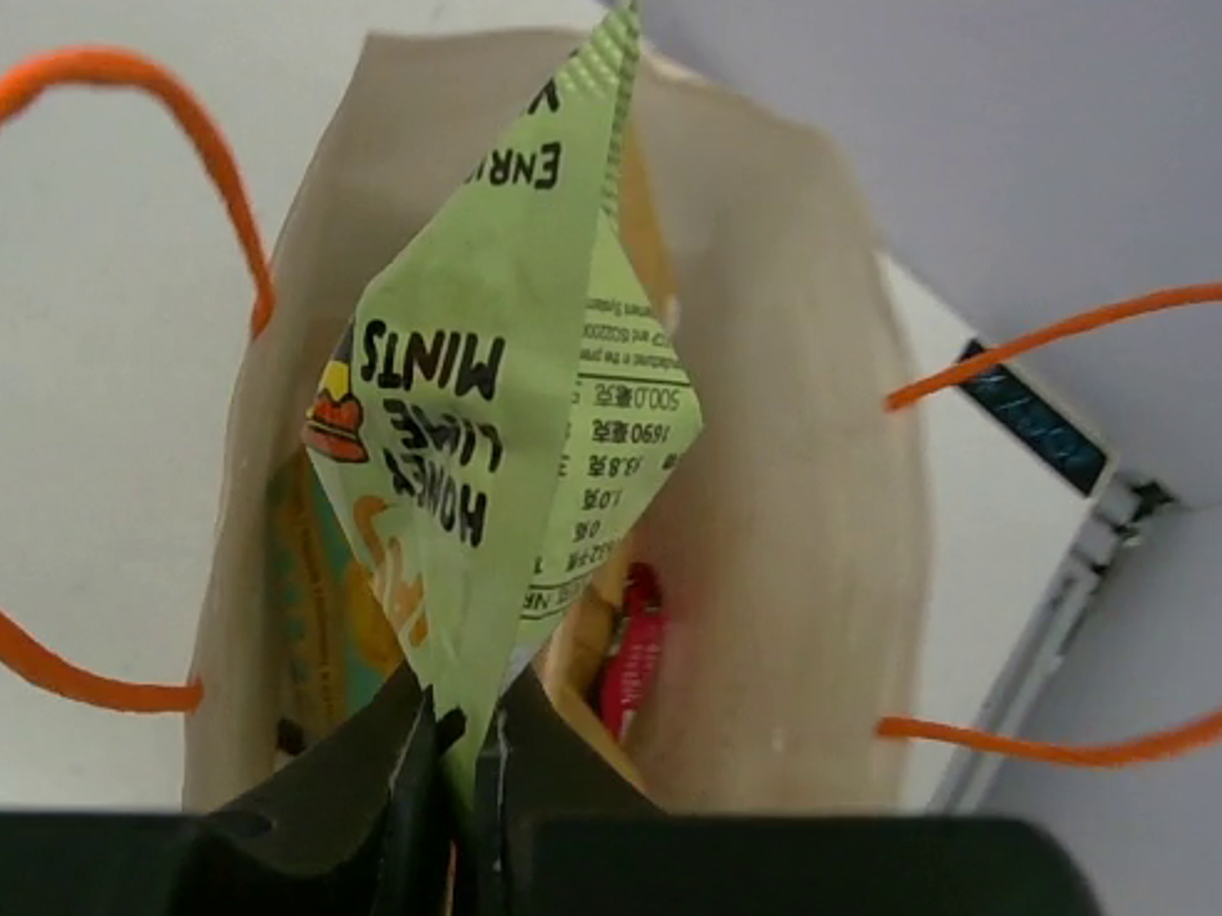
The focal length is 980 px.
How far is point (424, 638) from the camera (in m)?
0.106
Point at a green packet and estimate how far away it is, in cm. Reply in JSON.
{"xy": [503, 411], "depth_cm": 9.2}
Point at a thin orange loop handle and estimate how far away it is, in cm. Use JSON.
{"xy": [1195, 735], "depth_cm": 45.0}
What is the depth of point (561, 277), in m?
0.087
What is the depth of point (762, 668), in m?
0.267
